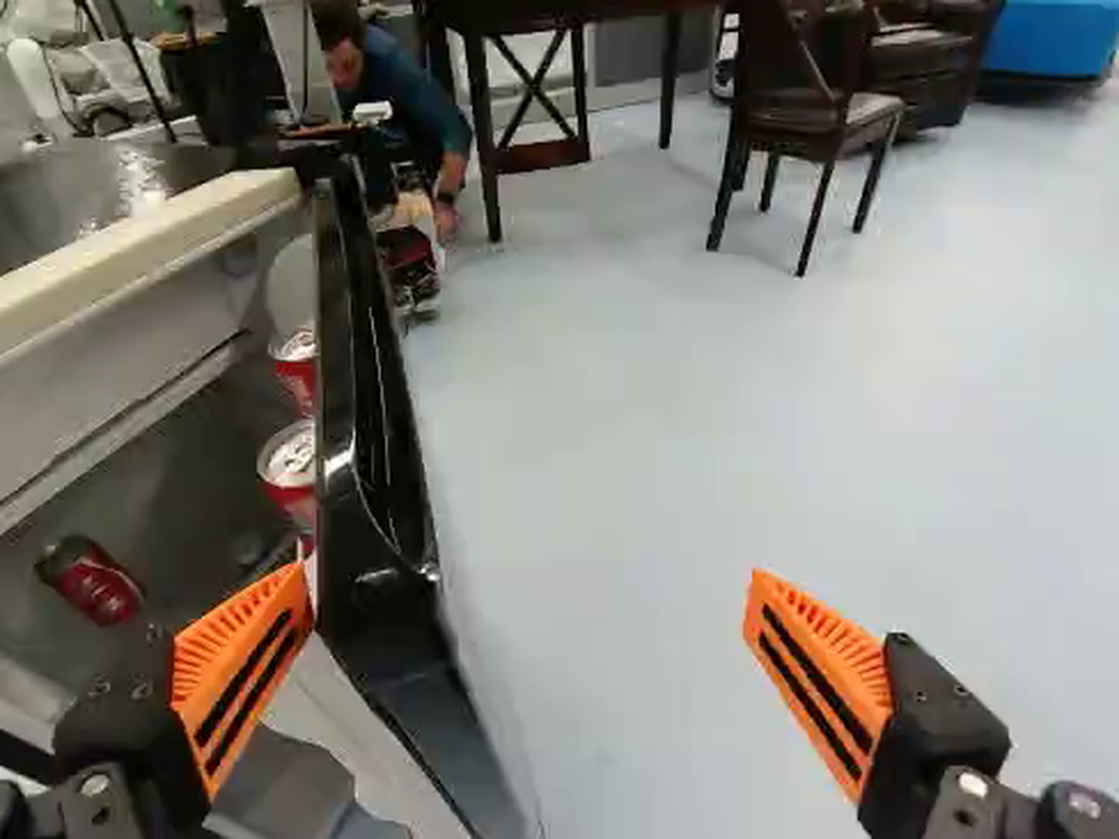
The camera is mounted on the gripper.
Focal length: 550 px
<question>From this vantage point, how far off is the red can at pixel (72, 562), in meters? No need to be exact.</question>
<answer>0.56 meters.</answer>
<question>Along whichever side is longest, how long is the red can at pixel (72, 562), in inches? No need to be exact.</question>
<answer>4 inches.</answer>
